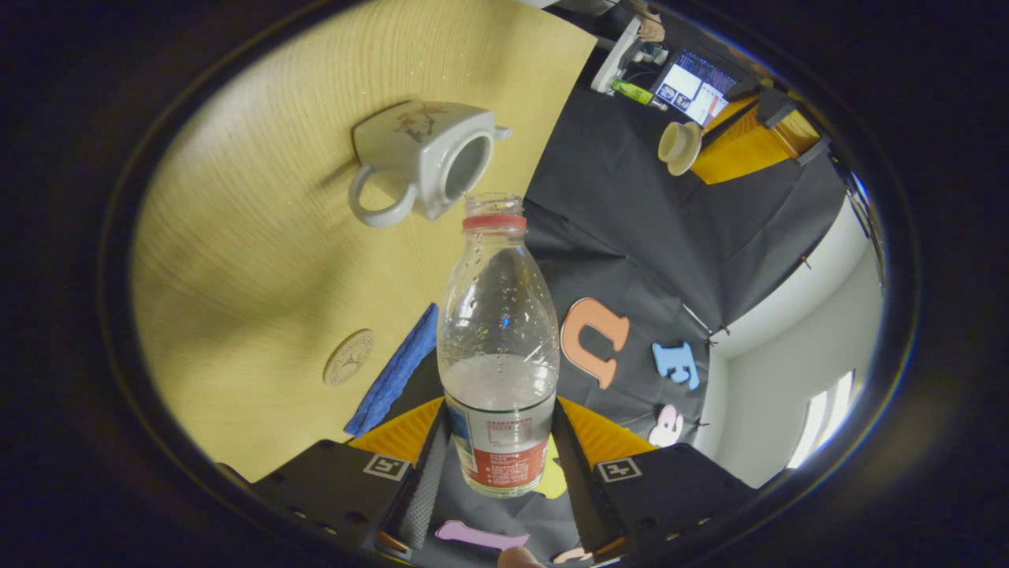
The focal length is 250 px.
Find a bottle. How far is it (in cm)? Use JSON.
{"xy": [499, 341], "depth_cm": 9.9}
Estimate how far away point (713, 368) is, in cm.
122.9
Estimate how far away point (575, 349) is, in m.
0.844
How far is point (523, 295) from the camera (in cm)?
10.3
